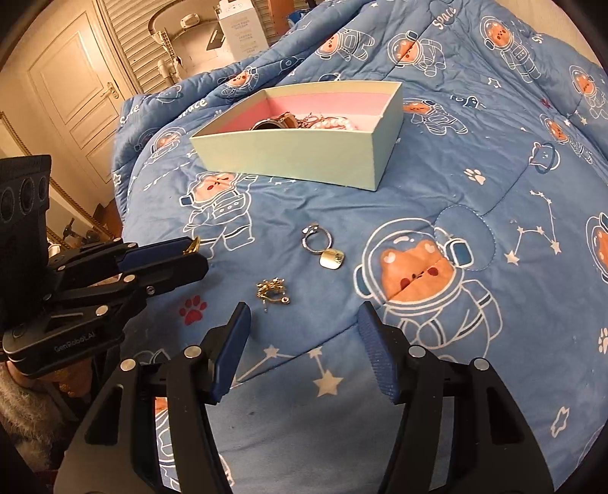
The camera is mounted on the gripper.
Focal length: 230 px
Distance of the blue quilt at [494, 182] from the lens in inches? A rough figure will do.
Approx. 6 inches
I'd like to know how much farther the spot at [391, 162] is than the small gold earring at [273, 290] from where the camera is. Give it in inches. A rough figure will do.
Approx. 2 inches
The spot at [309, 445] further away than the small gold charm at [331, 260]? Answer yes or no.
No
what is distance of the spot at [165, 369] to the camera
Give it in inches. A rough figure will do.
Approx. 3 inches
Seen from the camera, which is farther off, the spot at [171, 167] or the spot at [262, 277]?
The spot at [171, 167]
Compare the depth of the spot at [214, 321] and the spot at [132, 289]; which is closer to the camera?
The spot at [132, 289]
